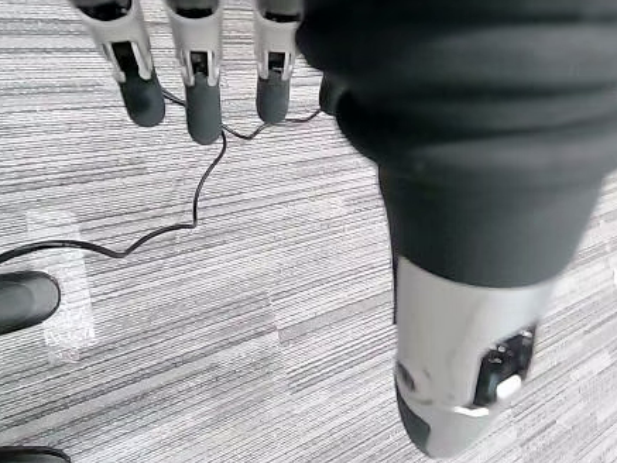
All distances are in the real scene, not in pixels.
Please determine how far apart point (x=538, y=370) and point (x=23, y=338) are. It comes to 0.978 m.
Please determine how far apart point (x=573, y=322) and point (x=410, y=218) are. It comes to 1.169 m.
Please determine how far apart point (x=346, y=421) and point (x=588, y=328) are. It comes to 0.701 m.
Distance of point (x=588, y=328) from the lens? It's about 1.083 m away.
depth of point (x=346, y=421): 0.724 m.
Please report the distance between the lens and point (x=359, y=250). Looks like 0.767 m.
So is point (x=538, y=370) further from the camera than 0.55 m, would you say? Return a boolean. True
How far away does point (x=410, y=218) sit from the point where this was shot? I'd estimate 0.074 m.
